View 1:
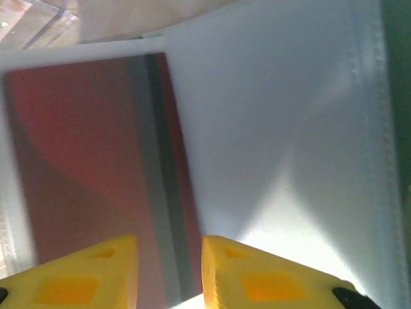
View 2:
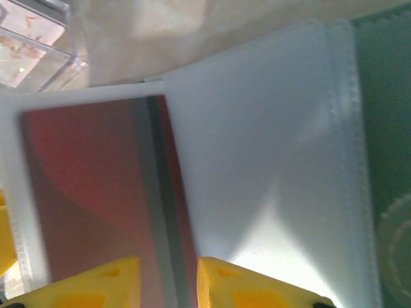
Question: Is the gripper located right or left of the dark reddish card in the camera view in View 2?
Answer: right

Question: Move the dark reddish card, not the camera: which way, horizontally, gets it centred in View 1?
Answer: right

